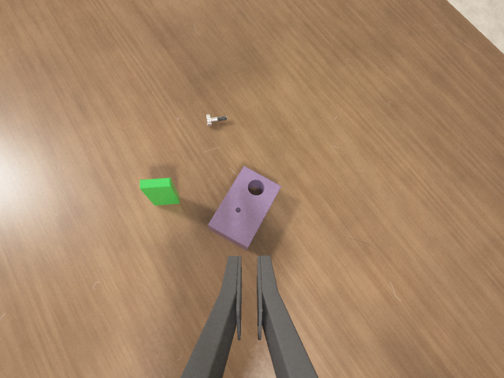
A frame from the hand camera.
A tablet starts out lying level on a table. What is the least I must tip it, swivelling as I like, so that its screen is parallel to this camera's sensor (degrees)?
19°
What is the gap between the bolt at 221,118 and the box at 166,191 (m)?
0.08 meters
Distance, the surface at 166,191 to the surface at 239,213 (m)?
0.07 meters
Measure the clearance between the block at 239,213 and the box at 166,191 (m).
0.04 meters
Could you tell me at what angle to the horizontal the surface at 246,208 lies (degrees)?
0°
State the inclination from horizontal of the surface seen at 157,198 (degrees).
90°
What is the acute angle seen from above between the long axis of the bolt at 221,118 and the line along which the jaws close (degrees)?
12°
